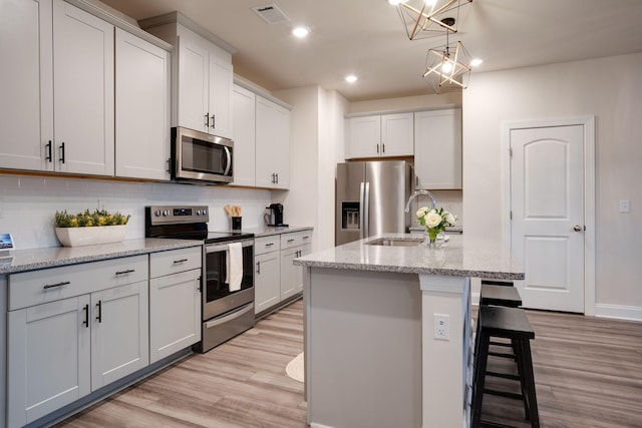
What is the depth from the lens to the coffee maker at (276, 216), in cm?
482.8
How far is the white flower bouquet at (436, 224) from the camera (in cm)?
239.5
